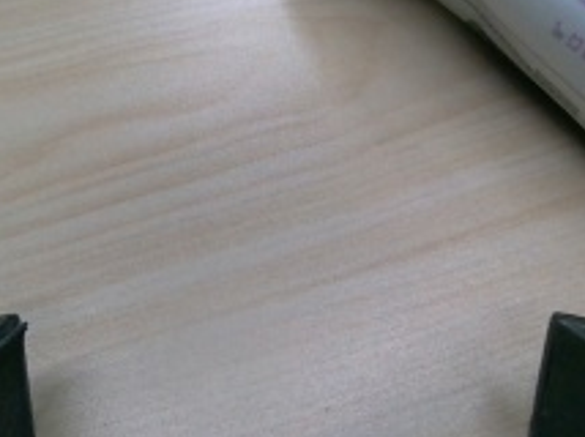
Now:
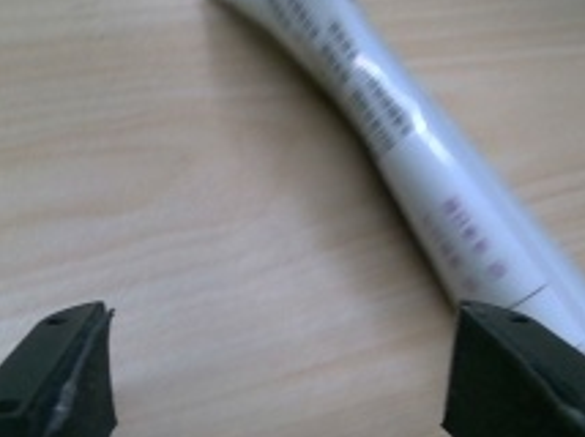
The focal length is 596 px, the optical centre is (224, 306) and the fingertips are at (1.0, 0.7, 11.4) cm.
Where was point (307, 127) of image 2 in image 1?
[395, 15]
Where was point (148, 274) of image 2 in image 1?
[220, 165]
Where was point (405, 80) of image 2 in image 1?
out of view
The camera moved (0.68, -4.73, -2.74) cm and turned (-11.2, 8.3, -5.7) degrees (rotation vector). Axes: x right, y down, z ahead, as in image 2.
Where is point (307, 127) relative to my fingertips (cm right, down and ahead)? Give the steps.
Same point in image 1: (395, 15)
Lens distortion: small
With the camera's turn undone = (395, 15) rotated by (11.2, -8.3, 5.7) degrees = (356, -115)
Parallax in y = -115 − 127 = -242 px
Pixels from centre = -115 − 306 = -421 px
Depth = (focal length × move down − pixels from centre × move ahead) / parallax = (596 × (-4.73) − (-421) × (-2.74)) / (-242) = (-2819.08 − 1153.54) / (-242) = -3972.62 / (-242) = 16.4 cm
Right of the camera = (x − centre x) × depth / focal length = (307 − 224) × 16.4 / 596 = 2.3 cm
Down from the camera = (y − centre y) × depth / focal length = (127 − 306) × 16.4 / 596 = -4.9 cm
Offset = (right, down, depth) − fingertips = (2.3, -4.9, 16.4) − (1.0, 0.7, 11.4) = (1.3, -5.6, 5.0) cm
Between the fingers? no
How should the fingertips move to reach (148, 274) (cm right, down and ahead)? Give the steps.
Same point in image 1: (220, 165)
Lens distortion: small
With the camera's turn undone = (220, 165) rotated by (11.2, -8.3, 5.7) degrees = (151, 28)
Parallax in y = 28 − 274 = -246 px
Pixels from centre = 28 − 306 = -278 px
Depth = (focal length × move down − pixels from centre × move ahead) / parallax = (596 × (-4.73) − (-278) × (-2.74)) / (-246) = (-2819.08 − 761.72) / (-246) = -3580.8 / (-246) = 14.6 cm
Right of the camera = (x − centre x) × depth / focal length = (148 − 224) × 14.6 / 596 = -1.9 cm
Down from the camera = (y − centre y) × depth / focal length = (274 − 306) × 14.6 / 596 = -0.8 cm
Offset = (right, down, depth) − fingertips = (-1.9, -0.8, 14.6) − (1.0, 0.7, 11.4) = (-2.9, -1.5, 3.2) cm
Between the fingers? no
